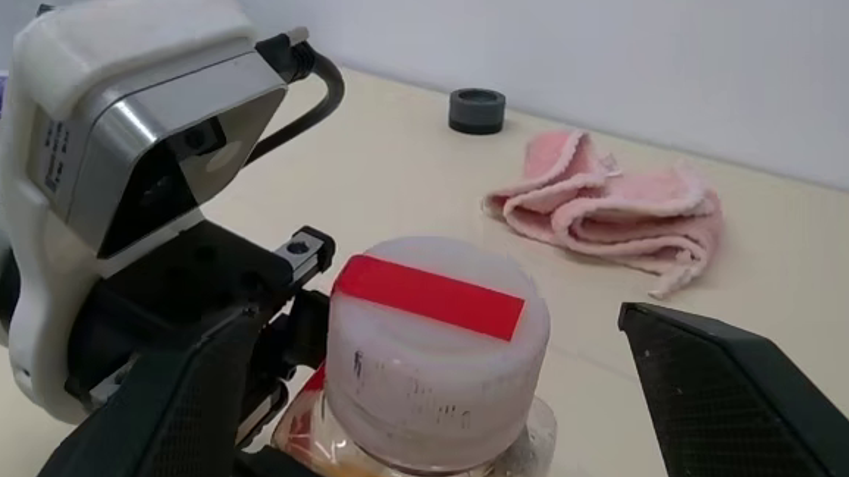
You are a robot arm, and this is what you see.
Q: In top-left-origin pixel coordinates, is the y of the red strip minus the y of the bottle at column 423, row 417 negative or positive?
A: negative
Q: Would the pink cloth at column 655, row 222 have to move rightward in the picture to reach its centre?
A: no
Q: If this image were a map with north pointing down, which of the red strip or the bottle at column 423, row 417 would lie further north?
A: the bottle
